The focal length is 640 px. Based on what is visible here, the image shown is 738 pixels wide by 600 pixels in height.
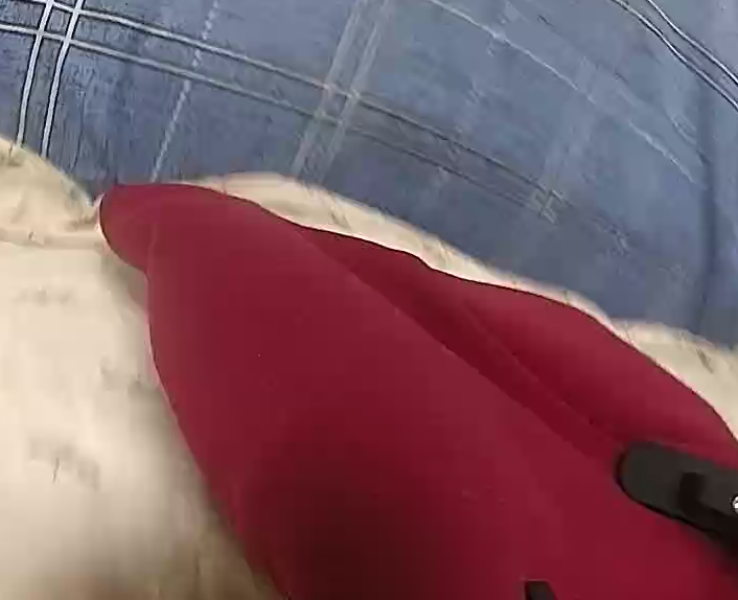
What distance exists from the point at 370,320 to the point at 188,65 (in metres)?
0.18

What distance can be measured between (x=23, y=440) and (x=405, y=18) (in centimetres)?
25.7

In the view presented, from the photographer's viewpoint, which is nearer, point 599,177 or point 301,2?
point 301,2

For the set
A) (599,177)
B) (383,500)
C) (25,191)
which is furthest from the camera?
(599,177)

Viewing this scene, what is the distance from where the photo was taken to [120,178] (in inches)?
11.01

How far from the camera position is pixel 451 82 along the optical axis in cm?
32.9

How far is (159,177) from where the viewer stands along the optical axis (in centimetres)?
28.7

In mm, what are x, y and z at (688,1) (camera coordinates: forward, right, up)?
(349, 197, 205)

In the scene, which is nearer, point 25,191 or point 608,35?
point 25,191

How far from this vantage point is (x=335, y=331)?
0.14 m

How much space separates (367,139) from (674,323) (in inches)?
12.21

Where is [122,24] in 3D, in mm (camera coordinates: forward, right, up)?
(249, -107, 125)

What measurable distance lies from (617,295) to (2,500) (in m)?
0.41

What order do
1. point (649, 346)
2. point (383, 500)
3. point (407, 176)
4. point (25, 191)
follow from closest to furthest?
1. point (383, 500)
2. point (25, 191)
3. point (407, 176)
4. point (649, 346)

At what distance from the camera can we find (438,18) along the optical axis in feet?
1.03

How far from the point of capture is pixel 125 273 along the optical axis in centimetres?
26.3

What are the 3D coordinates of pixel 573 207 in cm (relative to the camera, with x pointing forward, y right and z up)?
(39.4, 12.8, 6.2)

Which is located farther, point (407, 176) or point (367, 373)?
point (407, 176)

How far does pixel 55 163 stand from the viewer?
0.26m

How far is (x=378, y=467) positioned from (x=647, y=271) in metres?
0.39

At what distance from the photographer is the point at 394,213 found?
346mm

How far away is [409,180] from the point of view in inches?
13.44

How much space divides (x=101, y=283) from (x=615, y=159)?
31.3 cm
